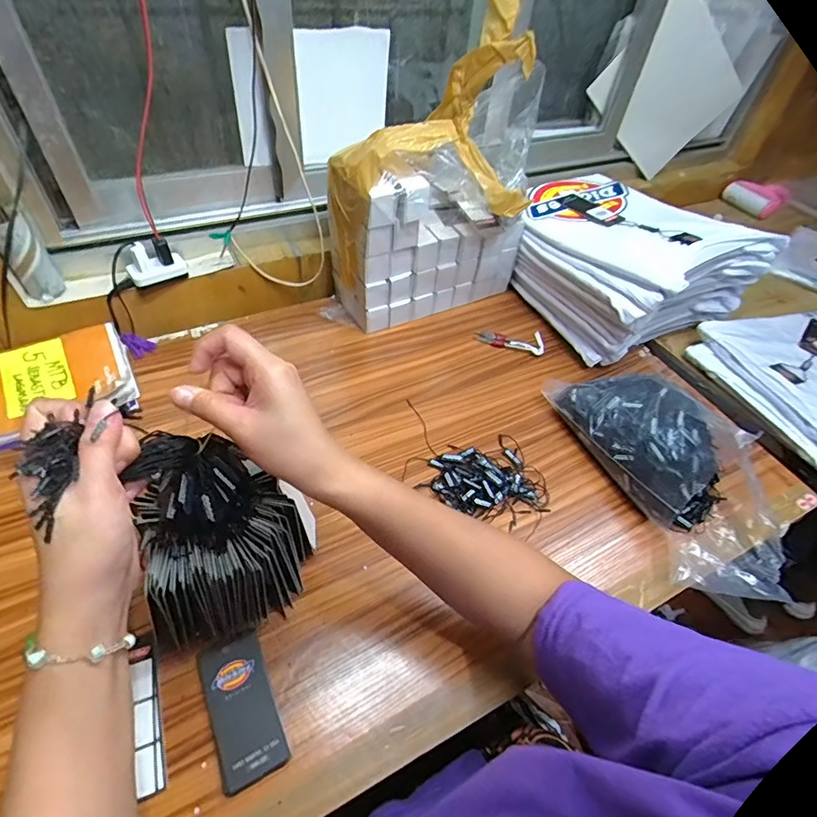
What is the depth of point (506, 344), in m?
0.725
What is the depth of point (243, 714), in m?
0.387
